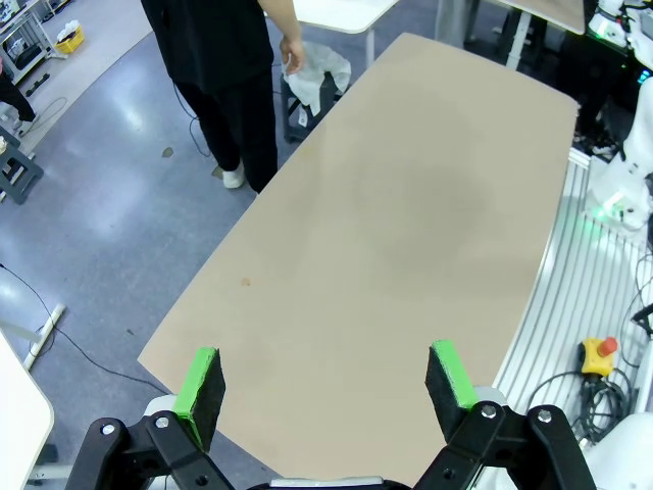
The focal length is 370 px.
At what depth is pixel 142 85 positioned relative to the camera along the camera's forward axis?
2.542 meters

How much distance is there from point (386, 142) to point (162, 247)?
4.653ft

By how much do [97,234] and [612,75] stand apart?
9.973 ft

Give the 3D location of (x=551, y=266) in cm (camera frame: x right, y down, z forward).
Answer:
(56.6, 3.8, 80.8)

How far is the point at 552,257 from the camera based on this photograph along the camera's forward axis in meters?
0.817

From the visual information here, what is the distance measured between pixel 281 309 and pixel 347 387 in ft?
0.618

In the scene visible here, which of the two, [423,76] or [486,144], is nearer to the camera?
[486,144]

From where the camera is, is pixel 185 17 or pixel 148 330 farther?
pixel 148 330

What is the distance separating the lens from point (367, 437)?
570 mm

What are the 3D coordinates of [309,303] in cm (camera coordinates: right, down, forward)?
(-2.8, 9.6, 68.3)

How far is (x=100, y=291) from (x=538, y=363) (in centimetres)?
198.8

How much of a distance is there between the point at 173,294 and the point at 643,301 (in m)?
1.871

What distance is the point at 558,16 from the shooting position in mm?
1277

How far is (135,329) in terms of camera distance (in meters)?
1.638

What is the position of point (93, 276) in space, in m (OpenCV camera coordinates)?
(-1.297, 0.136, 1.796)

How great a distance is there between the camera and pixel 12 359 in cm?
67.6

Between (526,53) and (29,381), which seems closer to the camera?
(29,381)

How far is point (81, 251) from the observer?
1.880 meters

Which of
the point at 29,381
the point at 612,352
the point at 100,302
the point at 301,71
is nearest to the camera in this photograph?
the point at 612,352

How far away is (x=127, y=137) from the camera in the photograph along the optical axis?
7.431 ft

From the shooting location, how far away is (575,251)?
0.816 metres

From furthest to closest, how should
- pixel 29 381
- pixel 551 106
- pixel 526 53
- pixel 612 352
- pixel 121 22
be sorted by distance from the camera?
pixel 121 22, pixel 526 53, pixel 551 106, pixel 29 381, pixel 612 352

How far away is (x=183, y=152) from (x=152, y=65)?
128.5 cm
